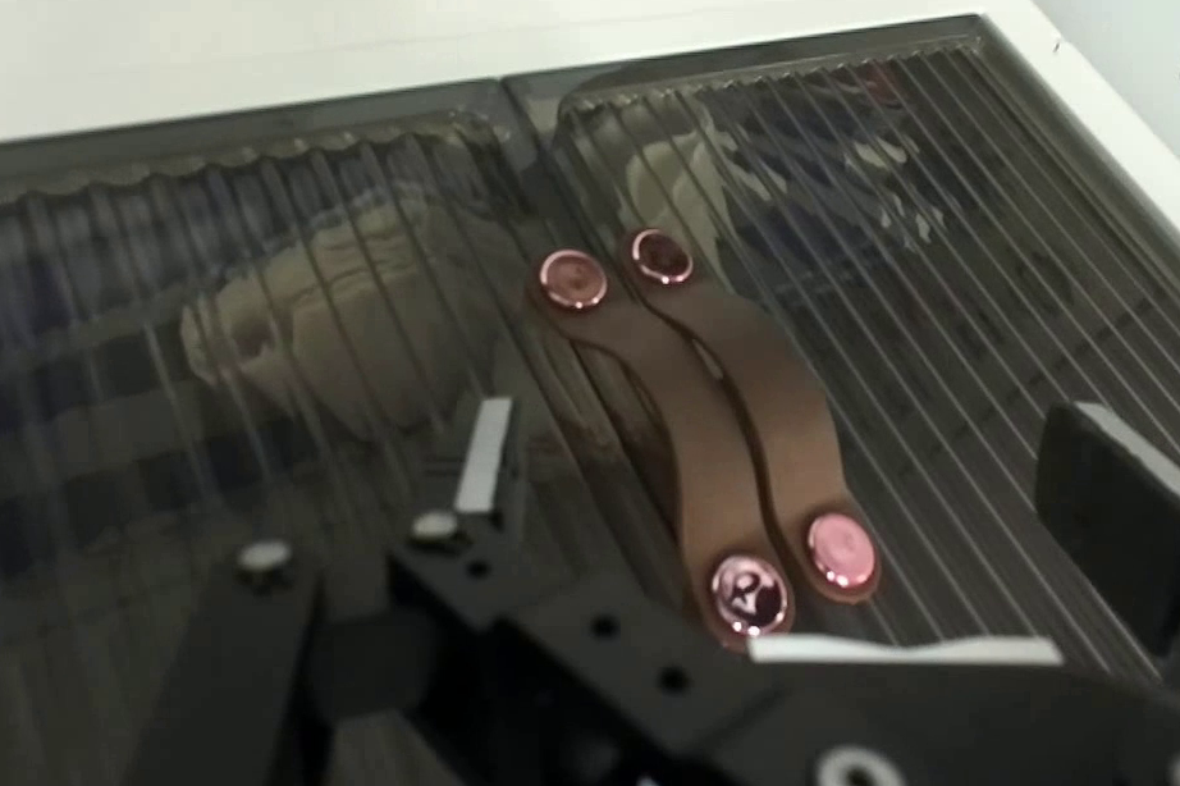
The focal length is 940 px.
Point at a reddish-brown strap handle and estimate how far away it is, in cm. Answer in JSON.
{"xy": [739, 586], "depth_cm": 18.6}
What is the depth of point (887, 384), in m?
0.240
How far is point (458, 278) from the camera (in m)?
0.216
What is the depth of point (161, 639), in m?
0.164
